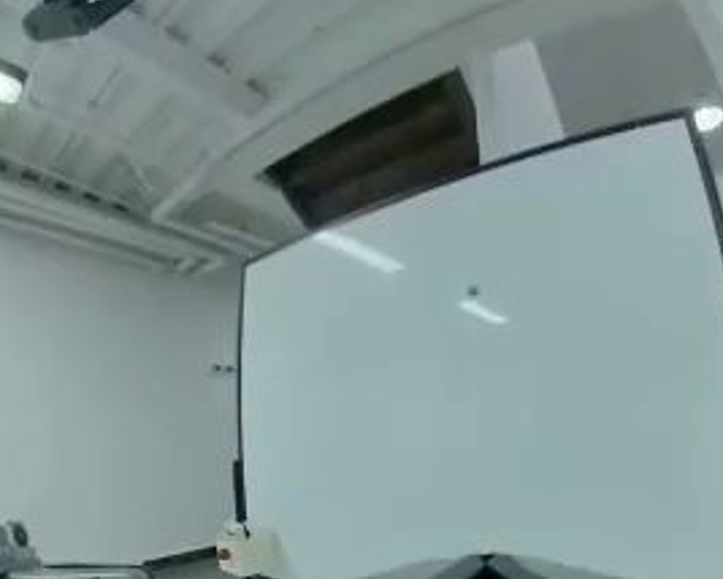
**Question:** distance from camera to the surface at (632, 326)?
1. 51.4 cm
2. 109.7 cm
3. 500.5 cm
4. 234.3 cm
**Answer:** 1. 51.4 cm

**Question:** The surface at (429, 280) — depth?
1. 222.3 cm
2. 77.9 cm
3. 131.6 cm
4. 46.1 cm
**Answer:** 2. 77.9 cm

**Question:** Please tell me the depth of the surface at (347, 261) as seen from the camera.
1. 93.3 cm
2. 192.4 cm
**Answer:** 1. 93.3 cm

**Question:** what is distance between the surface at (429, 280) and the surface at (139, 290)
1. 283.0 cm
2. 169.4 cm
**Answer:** 1. 283.0 cm

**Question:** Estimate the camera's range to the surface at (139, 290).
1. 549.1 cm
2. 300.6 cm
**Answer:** 2. 300.6 cm

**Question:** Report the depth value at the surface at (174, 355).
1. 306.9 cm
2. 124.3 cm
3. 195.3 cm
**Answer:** 1. 306.9 cm

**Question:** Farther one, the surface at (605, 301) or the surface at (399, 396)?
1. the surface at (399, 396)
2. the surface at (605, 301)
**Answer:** 1. the surface at (399, 396)

